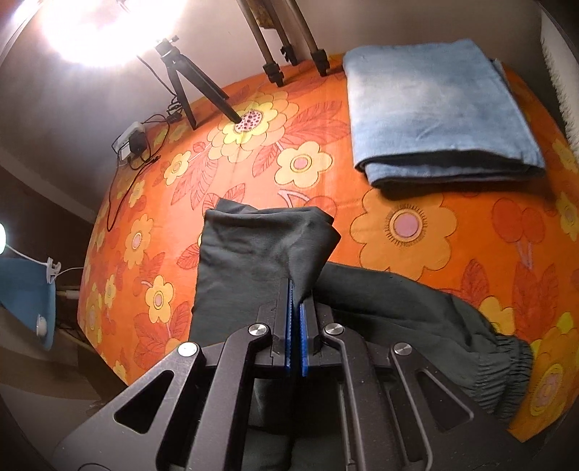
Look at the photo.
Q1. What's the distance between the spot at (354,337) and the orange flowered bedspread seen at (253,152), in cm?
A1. 27.5 centimeters

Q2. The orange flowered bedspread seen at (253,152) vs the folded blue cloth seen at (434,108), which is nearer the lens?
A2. the folded blue cloth

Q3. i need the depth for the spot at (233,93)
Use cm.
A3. 40.2 centimeters

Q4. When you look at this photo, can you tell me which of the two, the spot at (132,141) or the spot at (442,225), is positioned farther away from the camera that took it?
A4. the spot at (132,141)

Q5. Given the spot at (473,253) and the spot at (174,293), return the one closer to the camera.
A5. the spot at (473,253)

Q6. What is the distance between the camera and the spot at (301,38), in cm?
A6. 32.0 centimeters

